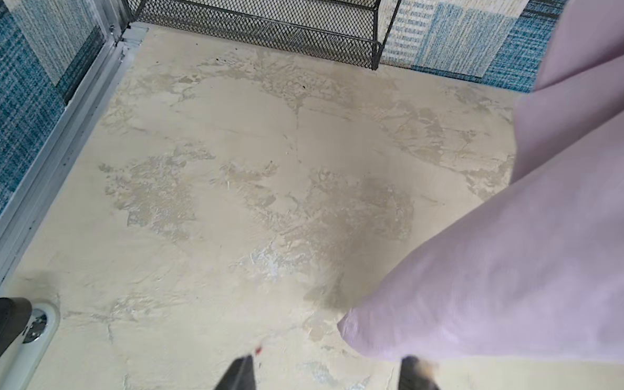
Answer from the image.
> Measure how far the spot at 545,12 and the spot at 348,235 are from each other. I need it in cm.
~44.4 cm
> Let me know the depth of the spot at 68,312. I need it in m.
It's about 0.365 m away.
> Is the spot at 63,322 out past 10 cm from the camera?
yes
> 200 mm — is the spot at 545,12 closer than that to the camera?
no
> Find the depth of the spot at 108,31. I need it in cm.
58.7 cm from the camera.
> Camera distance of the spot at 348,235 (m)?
I'd estimate 0.436 m.
